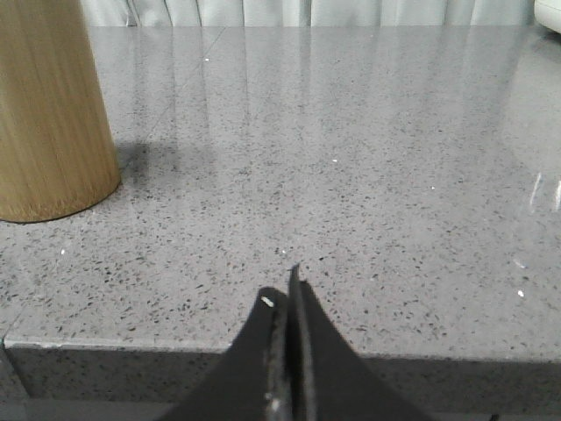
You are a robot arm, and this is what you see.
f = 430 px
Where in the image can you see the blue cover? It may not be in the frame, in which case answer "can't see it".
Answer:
can't see it
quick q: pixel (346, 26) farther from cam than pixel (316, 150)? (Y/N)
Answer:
Y.
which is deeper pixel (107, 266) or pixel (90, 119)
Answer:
Pixel (90, 119).
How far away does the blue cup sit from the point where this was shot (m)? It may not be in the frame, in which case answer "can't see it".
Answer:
can't see it
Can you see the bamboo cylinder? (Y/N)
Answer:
Y.
